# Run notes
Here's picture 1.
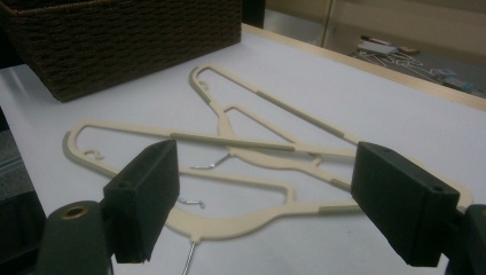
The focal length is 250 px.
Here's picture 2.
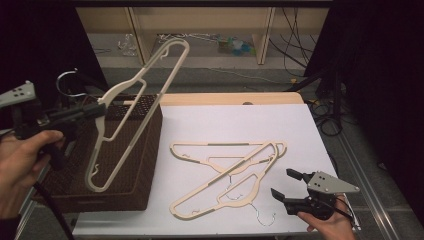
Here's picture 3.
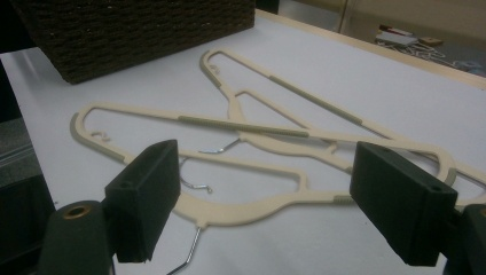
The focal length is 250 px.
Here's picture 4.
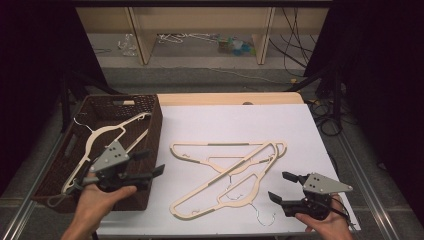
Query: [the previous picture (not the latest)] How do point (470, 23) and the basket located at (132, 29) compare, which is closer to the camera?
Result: The basket located at (132, 29)
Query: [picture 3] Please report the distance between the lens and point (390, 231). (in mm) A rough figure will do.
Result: 79 mm
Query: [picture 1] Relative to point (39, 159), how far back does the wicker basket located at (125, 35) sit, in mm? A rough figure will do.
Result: 103 mm
